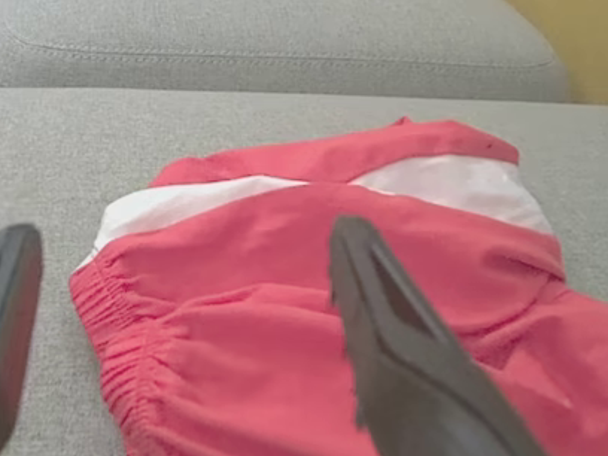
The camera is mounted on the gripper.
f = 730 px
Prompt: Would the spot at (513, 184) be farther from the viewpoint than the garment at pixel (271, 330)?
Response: yes

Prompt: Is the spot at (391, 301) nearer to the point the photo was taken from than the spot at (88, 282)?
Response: yes

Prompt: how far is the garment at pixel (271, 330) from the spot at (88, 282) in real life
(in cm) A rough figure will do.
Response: 7 cm

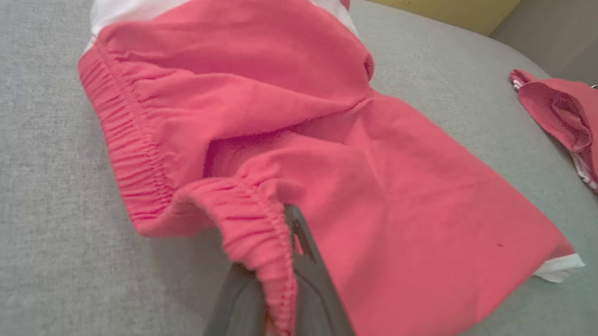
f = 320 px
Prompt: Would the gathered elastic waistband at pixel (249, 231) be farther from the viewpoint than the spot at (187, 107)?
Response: no

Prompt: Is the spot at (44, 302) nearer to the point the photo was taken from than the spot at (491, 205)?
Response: yes

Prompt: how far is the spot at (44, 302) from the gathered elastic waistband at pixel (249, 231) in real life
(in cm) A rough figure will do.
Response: 10 cm

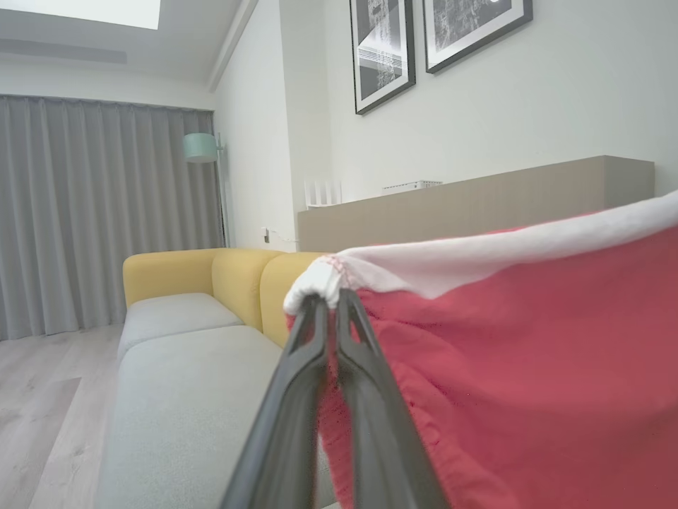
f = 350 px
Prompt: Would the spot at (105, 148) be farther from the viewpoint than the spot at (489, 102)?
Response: yes

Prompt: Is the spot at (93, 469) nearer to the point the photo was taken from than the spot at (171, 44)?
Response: yes

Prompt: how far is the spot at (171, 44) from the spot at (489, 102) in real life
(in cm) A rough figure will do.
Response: 284 cm

